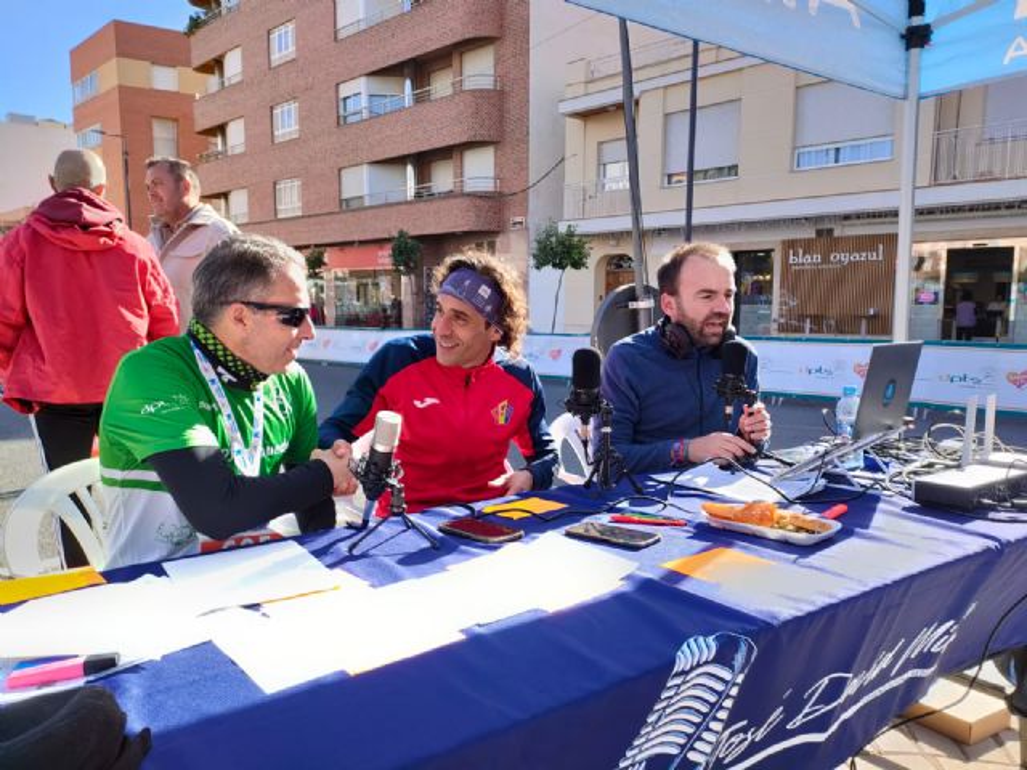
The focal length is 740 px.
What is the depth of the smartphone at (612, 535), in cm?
183.1
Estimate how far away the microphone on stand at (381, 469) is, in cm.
180.0
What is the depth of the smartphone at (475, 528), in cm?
186.6
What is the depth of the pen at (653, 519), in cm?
200.0
